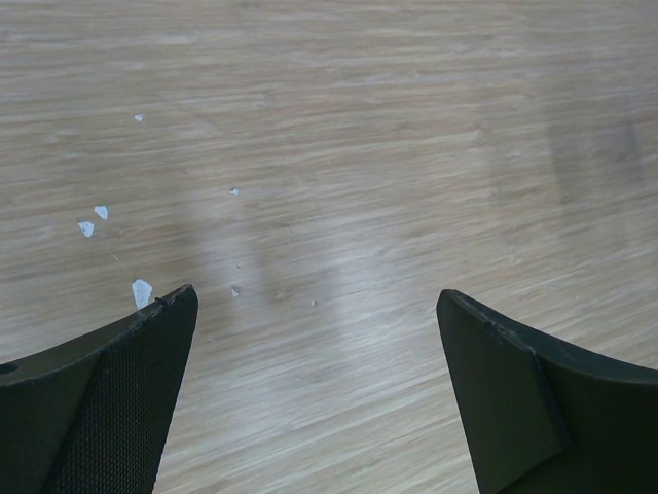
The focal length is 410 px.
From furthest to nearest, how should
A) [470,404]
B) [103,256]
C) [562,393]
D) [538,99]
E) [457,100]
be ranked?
[538,99] → [457,100] → [103,256] → [470,404] → [562,393]

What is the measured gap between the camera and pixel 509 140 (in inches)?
11.24

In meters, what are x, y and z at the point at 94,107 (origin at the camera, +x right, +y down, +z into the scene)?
(-0.117, -0.070, 0.198)

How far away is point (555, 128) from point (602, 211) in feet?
0.255

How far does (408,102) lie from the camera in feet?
0.849

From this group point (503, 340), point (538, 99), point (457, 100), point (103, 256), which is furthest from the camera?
point (538, 99)

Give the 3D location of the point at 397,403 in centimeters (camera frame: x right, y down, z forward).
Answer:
(4.2, 9.6, 24.9)

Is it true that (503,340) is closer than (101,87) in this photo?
Yes

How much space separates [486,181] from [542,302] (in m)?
0.098

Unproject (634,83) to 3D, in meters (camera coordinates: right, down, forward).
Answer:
(0.254, -0.137, 0.332)

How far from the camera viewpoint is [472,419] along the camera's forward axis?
4.73 inches

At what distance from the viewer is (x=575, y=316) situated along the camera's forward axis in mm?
302

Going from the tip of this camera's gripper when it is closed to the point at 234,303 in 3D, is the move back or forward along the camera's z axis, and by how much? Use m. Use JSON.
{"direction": "forward", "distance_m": 0.069}

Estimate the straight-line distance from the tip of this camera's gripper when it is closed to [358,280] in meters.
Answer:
0.096

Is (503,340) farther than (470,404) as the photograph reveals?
No

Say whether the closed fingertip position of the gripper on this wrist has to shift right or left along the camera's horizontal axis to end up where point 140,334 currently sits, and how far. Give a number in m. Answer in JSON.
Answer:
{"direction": "left", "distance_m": 0.046}

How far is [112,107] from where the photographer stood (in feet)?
0.660

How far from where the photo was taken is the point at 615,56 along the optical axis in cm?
32.5

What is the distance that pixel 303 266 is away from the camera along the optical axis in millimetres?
232

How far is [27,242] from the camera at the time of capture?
187mm

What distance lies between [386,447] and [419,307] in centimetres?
8.8

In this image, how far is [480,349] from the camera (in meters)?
0.113

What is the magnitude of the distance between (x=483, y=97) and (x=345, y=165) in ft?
0.386

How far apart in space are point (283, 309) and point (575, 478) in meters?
0.169

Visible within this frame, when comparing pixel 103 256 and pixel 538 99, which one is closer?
pixel 103 256

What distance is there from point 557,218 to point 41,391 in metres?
0.322

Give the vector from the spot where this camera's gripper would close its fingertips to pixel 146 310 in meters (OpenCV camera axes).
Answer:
(-0.052, 0.000, -0.027)
